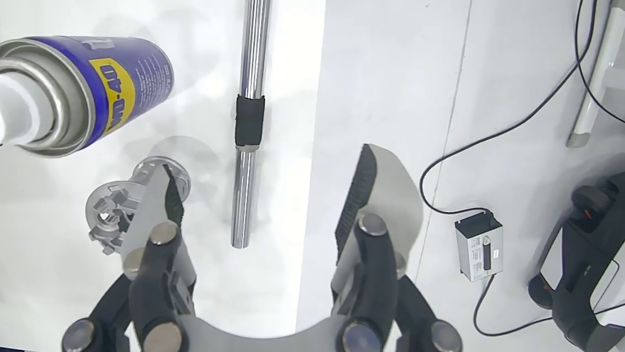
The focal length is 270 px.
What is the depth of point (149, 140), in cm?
19.9
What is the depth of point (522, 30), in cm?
69.2
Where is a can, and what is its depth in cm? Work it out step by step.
Location: (97, 83)
Edge pixels: (53, 36), (110, 132)
Size in the image = sqrt((110 - 53)^2 + (132 - 36)^2) = 112 px
True size ≈ 4.1 cm
Distance from the camera = focal length * true size / size in the image = 270 * 4.1 / 112 = 9.9 cm
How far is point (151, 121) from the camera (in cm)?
19.3
